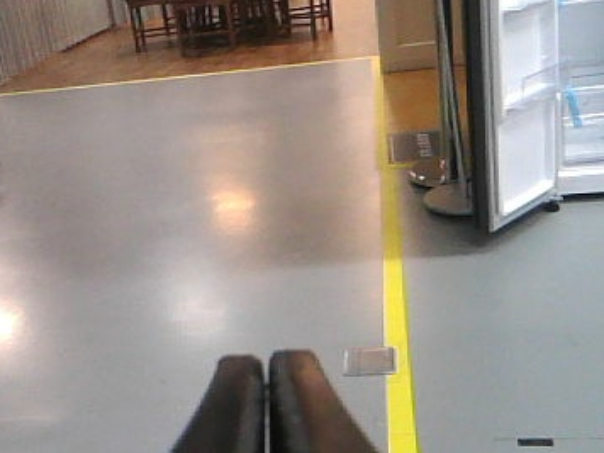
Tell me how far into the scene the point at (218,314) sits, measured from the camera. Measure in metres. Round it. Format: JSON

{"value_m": 2.3}

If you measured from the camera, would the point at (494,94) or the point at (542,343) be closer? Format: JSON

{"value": "point at (542,343)"}

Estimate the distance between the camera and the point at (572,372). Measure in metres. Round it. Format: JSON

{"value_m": 1.8}

